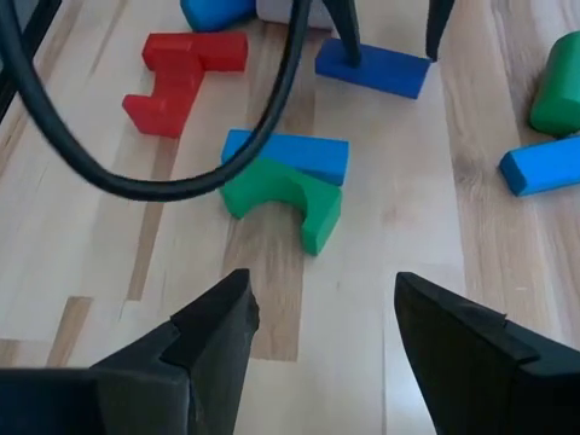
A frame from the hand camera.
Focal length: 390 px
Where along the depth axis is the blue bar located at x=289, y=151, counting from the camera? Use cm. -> approximately 23.6 cm
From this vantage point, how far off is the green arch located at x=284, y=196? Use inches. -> approximately 9.1 in
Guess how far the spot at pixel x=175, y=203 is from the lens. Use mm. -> approximately 245 mm
